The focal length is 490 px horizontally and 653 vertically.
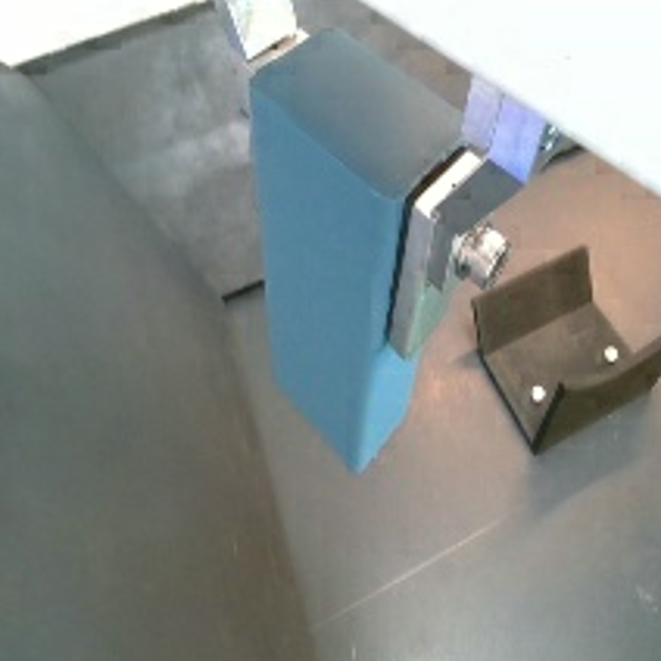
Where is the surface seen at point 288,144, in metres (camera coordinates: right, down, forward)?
(-0.011, -0.036, 0.129)

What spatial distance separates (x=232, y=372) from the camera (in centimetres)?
43.0

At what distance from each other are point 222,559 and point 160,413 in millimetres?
89

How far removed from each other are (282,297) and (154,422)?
200mm

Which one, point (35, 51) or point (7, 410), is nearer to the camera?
point (7, 410)

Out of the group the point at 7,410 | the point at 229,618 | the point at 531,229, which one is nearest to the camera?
the point at 7,410

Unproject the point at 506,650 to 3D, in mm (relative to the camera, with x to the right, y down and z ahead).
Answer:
(121, 165, 333)

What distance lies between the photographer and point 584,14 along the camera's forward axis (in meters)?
0.064

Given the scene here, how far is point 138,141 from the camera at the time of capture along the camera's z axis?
18.03 inches

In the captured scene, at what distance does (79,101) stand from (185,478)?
294 mm

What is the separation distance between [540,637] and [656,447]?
0.162 metres

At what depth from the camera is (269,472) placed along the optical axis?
0.402 m

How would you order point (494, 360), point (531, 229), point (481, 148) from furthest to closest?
point (531, 229), point (494, 360), point (481, 148)

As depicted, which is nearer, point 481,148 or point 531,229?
point 481,148

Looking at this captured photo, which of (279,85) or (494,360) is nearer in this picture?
(279,85)

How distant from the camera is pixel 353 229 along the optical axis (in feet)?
0.405

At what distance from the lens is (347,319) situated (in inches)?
5.69

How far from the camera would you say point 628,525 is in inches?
14.62

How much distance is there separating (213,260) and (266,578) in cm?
24.4

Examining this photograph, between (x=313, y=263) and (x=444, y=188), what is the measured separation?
0.046m

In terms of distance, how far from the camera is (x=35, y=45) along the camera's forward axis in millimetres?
452

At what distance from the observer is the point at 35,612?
0.707 ft

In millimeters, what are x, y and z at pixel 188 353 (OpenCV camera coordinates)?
(-117, 15, 398)
